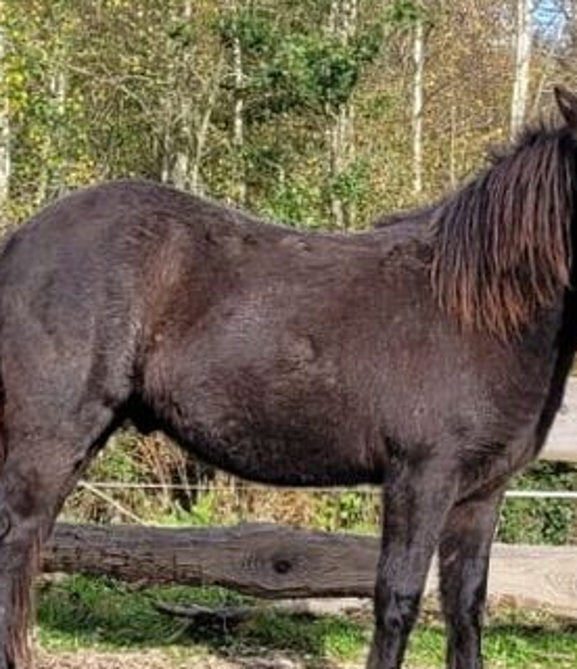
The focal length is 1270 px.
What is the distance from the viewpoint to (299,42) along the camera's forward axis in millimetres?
12211

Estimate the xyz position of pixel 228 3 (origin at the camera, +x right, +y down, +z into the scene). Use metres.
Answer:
(-0.61, -3.36, 12.74)

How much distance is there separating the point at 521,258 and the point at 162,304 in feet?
3.74

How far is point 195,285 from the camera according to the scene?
4.06m

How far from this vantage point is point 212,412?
4.01 metres

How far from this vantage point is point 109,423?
13.6 ft

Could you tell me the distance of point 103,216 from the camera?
409 cm

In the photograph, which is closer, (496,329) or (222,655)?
(496,329)

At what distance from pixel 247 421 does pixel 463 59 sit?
1446cm

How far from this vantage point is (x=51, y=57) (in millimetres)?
11563

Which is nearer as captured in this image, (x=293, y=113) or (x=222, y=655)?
(x=222, y=655)

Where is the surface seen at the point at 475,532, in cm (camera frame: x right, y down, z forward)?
(61, 64, 415)

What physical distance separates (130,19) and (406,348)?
366 inches

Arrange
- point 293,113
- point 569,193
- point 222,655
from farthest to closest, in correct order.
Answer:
point 293,113 > point 222,655 > point 569,193

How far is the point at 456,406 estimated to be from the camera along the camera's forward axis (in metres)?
3.88

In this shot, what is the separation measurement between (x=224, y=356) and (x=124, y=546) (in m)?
1.44

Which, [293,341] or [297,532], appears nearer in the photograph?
[293,341]

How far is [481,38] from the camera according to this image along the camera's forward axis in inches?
706

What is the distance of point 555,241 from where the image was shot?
12.5 feet

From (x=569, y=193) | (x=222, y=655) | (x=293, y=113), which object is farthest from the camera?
(x=293, y=113)

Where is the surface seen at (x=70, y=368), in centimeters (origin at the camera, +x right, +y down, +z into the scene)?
(-69, 11, 403)

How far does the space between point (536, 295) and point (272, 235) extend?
89cm

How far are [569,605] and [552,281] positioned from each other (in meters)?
1.77
